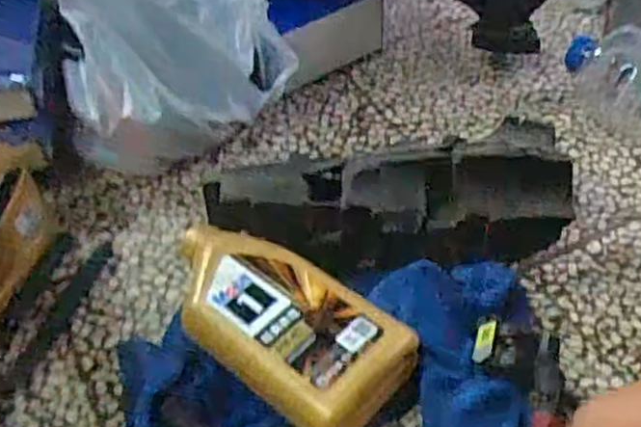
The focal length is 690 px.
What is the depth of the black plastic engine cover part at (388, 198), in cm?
63.8
